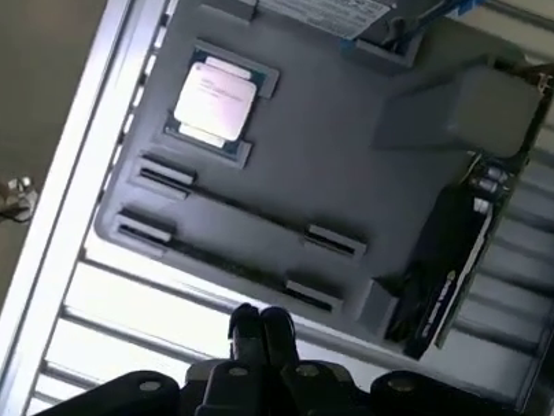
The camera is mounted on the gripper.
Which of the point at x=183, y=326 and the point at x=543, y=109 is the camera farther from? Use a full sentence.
Looking at the point at x=183, y=326 and the point at x=543, y=109, the one further back is the point at x=183, y=326.
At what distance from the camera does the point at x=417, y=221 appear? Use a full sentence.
The point at x=417, y=221 has a depth from the camera of 0.348 m.
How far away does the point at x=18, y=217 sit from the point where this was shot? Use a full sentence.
The distance from the camera to the point at x=18, y=217 is 0.764 m.
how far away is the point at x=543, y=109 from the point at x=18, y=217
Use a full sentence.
The point at x=18, y=217 and the point at x=543, y=109 sit about 0.712 m from each other.
